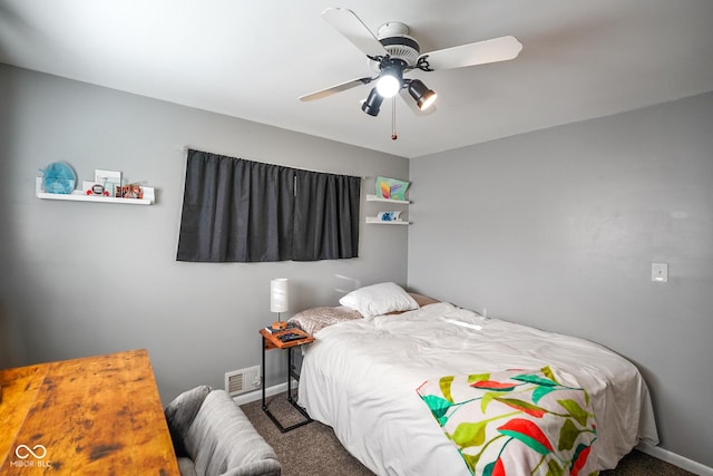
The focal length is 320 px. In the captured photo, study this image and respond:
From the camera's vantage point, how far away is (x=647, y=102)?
2277 millimetres

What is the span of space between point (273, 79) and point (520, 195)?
7.91 ft

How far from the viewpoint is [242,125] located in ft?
9.10

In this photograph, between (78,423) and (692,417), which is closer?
(78,423)

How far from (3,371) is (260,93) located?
6.74 feet

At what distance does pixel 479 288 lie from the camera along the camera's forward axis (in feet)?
10.9

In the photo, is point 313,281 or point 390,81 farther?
point 313,281

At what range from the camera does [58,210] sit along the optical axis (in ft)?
6.72

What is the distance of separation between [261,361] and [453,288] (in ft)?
7.06

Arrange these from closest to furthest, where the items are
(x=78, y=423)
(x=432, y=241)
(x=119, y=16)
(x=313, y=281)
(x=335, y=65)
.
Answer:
(x=78, y=423) < (x=119, y=16) < (x=335, y=65) < (x=313, y=281) < (x=432, y=241)

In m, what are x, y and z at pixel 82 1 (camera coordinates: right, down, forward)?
(-1.20, -1.03, 1.38)

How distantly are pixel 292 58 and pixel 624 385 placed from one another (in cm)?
289

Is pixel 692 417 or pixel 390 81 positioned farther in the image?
pixel 692 417

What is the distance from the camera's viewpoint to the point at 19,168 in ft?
6.36

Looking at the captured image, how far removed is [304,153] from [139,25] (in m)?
1.71

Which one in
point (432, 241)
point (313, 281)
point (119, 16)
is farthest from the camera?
point (432, 241)

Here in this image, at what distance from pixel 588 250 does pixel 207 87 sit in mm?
3170

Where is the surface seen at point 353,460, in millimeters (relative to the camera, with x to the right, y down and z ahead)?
(-19, 1483, 2104)

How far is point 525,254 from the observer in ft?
9.78

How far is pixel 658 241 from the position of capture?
2260 mm

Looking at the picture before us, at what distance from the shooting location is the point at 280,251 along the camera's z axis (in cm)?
298

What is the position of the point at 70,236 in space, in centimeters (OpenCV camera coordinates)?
(-189, -1, 209)

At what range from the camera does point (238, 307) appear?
9.05ft
